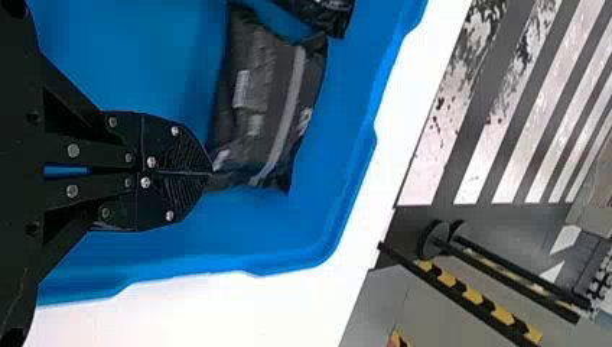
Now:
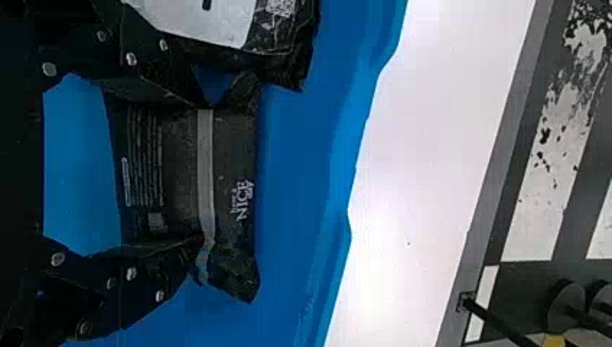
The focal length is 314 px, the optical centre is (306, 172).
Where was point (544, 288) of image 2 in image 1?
[424, 226]
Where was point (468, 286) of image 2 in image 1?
hidden
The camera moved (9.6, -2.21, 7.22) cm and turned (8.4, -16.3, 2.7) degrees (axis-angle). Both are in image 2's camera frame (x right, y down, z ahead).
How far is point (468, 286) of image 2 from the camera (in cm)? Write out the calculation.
Same point in image 1: hidden, so can't triangulate
Depth: about 140.8 cm
